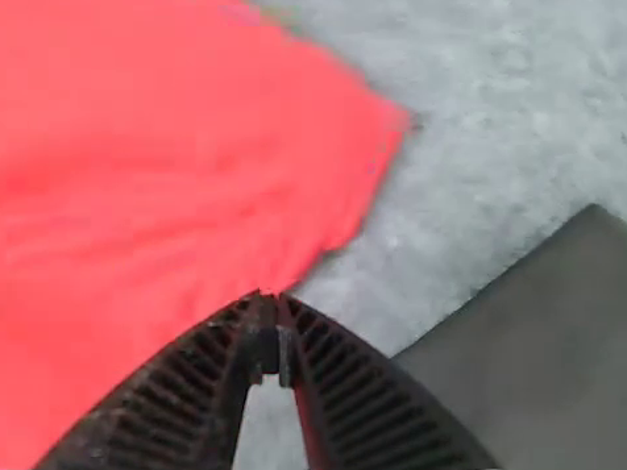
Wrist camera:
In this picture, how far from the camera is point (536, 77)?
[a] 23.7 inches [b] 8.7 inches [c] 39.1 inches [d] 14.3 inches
[b] 8.7 inches
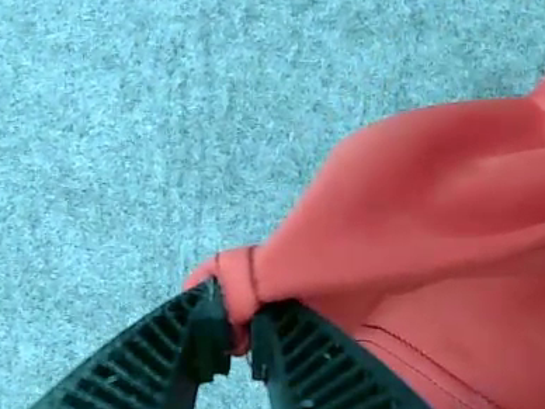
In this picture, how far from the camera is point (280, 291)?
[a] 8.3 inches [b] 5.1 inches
[b] 5.1 inches
